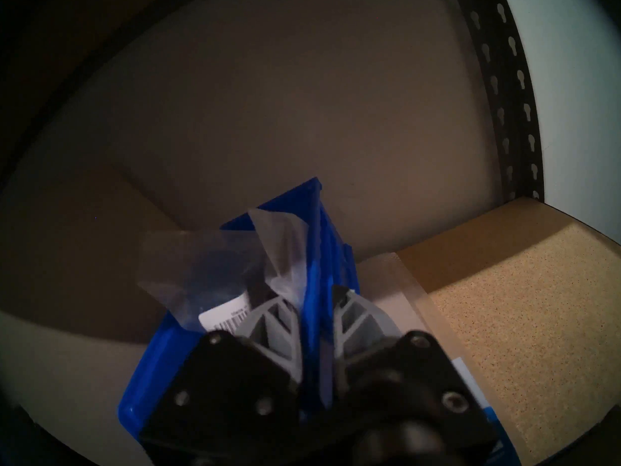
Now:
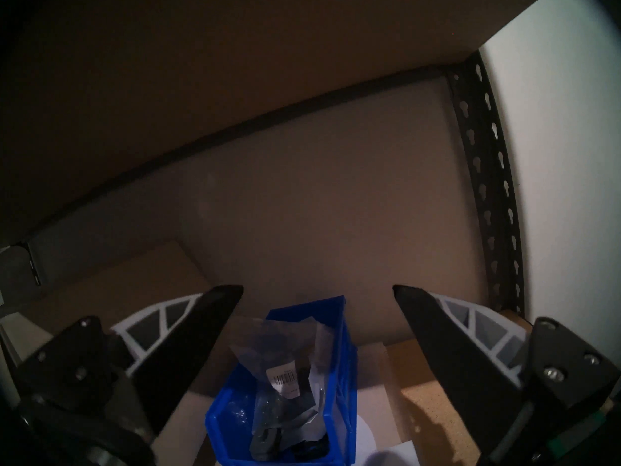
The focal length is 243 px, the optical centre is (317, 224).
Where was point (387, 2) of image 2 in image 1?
out of view
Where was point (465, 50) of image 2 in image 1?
out of view
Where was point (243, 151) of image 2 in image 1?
[175, 33]
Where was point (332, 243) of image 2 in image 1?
[309, 137]
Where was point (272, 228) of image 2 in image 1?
[228, 128]
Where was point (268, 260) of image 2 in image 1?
[232, 173]
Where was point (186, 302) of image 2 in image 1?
on the gripper
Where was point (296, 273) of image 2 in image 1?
[271, 184]
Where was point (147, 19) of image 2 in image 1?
moved
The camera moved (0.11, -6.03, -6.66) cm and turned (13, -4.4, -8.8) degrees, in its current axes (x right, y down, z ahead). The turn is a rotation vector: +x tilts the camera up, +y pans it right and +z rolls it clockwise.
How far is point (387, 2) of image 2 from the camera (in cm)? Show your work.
Same point in image 1: out of view, so can't triangulate
Depth by eye ≈ 12.9 cm
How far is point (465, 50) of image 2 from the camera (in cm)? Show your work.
Same point in image 1: out of view, so can't triangulate
Depth by eye ≈ 24.0 cm
